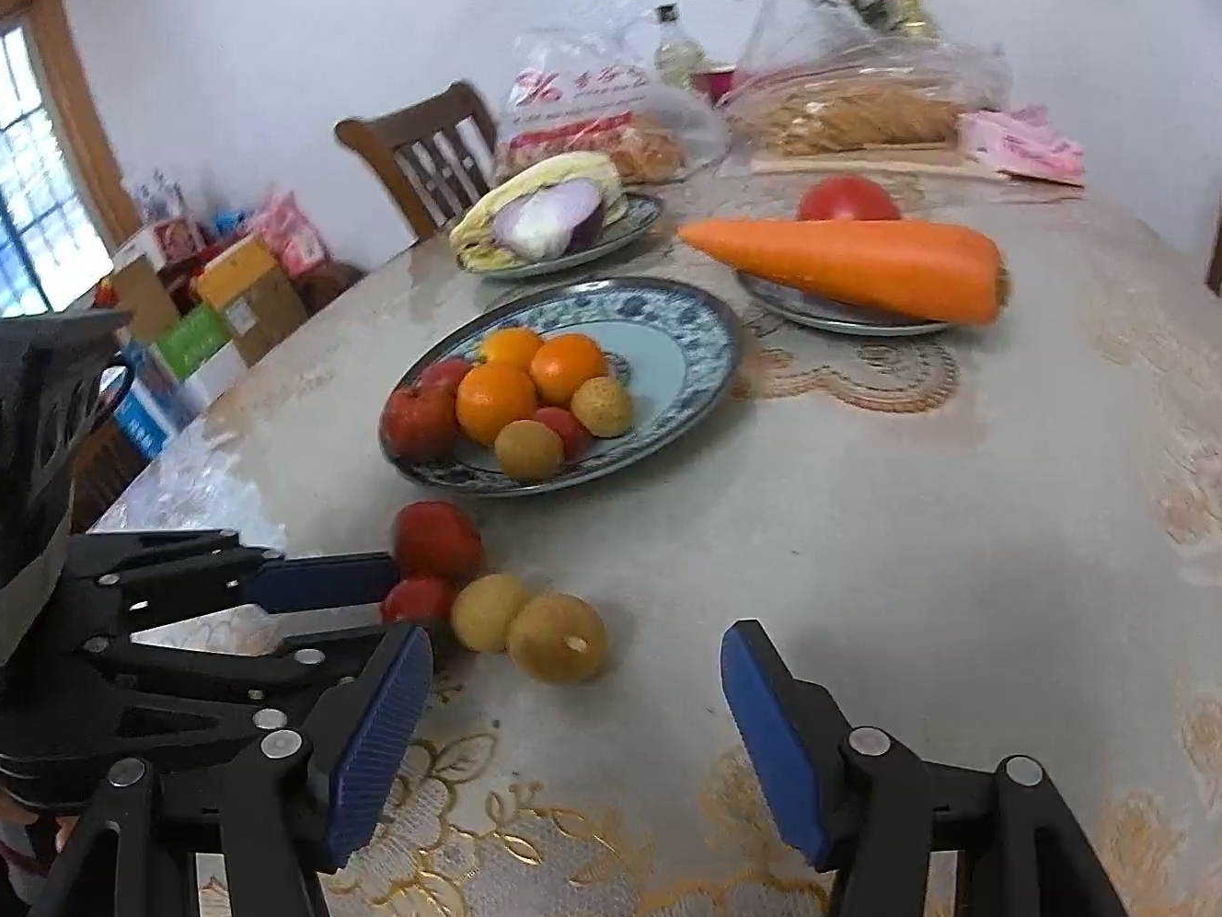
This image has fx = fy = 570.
Prompt: Can you tell how far the red fruit seen at <437, 540> is from the camera? [inches]
Response: 7.3 inches

Prompt: Edge to edge, how wide is the tan round fruit seen at <555, 640>? [inches]
Response: 1.1 inches

Prompt: What's the length of the vector from the small red tomato seen at <846, 195> to the carrot seen at <928, 271>? [inches]
Response: 3.8 inches

Prompt: How far into the scene is the carrot, counting from the camera? [inches]
Response: 7.5 inches

